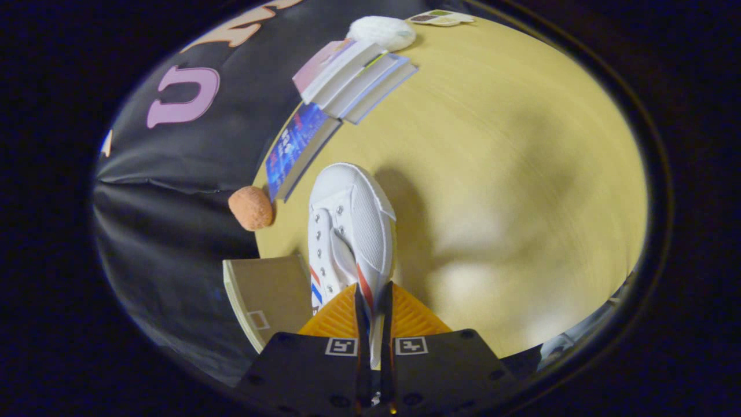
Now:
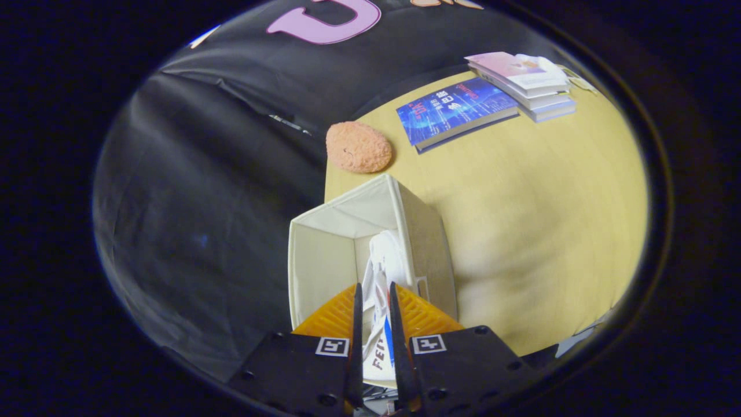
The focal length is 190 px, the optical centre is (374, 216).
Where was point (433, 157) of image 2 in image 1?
[291, 204]
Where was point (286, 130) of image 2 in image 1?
[217, 198]
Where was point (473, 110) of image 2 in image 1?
[297, 147]
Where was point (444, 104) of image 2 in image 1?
[283, 148]
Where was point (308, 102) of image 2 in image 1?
[218, 170]
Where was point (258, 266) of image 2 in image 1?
hidden
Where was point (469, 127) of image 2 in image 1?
[302, 167]
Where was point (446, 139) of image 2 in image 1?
[294, 184]
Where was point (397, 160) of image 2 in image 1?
[277, 211]
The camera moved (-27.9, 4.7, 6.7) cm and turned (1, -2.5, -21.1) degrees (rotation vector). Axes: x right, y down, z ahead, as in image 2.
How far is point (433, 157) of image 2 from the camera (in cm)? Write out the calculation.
Same point in image 1: (291, 204)
Lens distortion: too large to triangulate
Estimated depth ≈ 36.1 cm
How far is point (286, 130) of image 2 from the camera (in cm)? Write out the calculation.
Same point in image 1: (217, 198)
Lens distortion: too large to triangulate
Estimated depth ≈ 59.9 cm
